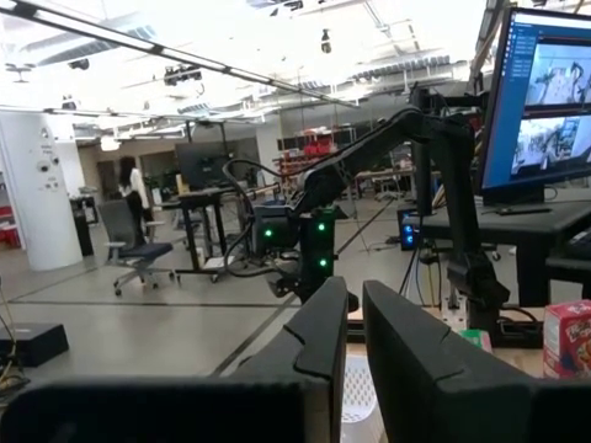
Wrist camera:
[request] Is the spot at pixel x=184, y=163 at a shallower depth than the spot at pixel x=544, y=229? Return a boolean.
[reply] False
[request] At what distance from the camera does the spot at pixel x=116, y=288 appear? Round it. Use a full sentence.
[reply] In this image, the depth of the spot at pixel x=116, y=288 is roughly 3.6 m.
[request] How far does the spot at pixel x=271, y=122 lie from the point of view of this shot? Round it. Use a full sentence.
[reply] In this image, the depth of the spot at pixel x=271, y=122 is roughly 5.0 m.
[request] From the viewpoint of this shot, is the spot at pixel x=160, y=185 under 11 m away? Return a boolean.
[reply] True
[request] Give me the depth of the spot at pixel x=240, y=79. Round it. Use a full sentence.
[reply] In camera coordinates, the spot at pixel x=240, y=79 has a depth of 4.9 m.
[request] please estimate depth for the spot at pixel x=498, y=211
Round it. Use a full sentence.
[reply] The camera is separated from the spot at pixel x=498, y=211 by 1.0 m.
